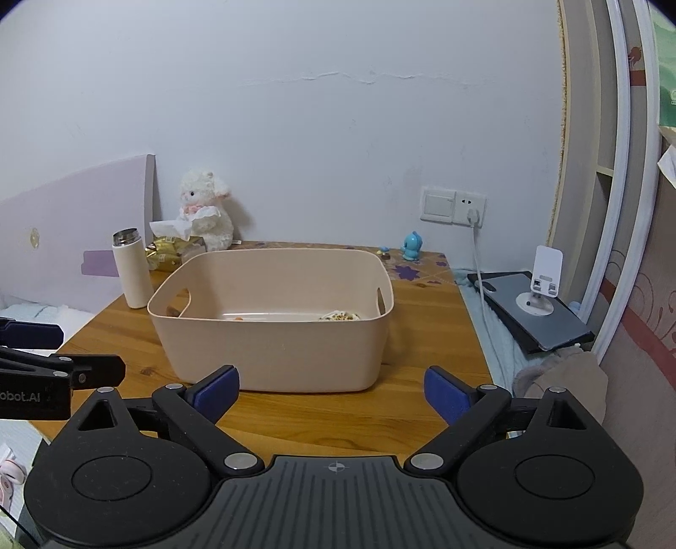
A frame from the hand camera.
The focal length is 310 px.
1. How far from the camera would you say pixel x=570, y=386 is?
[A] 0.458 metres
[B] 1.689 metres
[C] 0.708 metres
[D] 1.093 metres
[A]
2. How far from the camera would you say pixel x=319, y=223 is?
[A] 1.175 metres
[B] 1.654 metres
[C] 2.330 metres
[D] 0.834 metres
[D]
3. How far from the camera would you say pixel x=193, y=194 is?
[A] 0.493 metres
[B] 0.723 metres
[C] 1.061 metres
[B]
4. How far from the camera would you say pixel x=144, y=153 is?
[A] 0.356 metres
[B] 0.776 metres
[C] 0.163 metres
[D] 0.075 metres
[B]
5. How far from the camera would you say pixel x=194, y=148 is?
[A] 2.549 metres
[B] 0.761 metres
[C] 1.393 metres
[B]
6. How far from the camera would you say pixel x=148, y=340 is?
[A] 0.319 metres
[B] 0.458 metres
[B]
